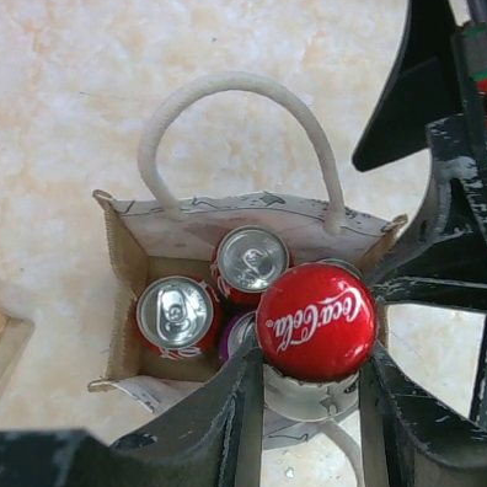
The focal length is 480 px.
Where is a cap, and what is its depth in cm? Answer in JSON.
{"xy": [315, 312], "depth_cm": 10.4}
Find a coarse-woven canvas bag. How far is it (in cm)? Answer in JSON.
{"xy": [162, 237], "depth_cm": 40.5}
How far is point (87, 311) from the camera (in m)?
0.452
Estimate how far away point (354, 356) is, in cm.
10.4
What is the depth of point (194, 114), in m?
0.506
